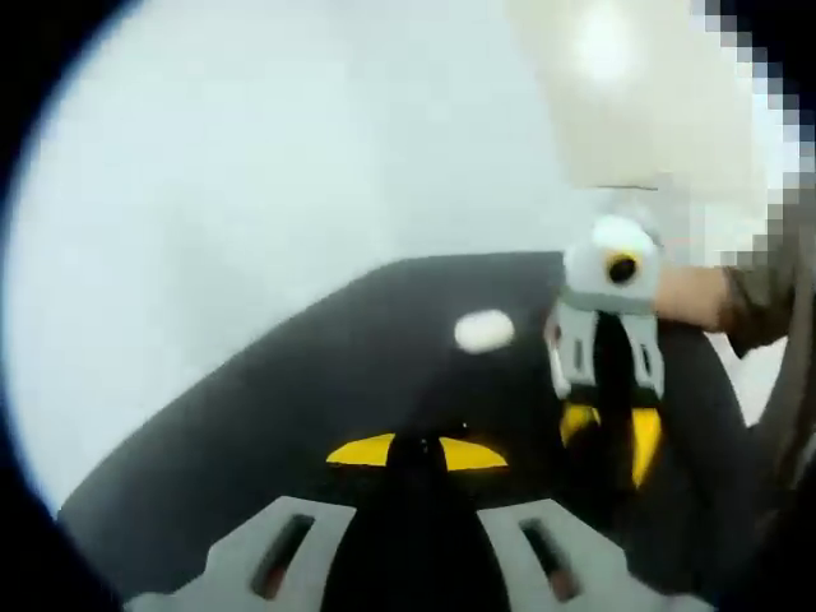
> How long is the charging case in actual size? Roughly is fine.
about 64mm
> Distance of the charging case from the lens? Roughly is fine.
about 270mm
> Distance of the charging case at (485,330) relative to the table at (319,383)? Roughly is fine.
about 191mm
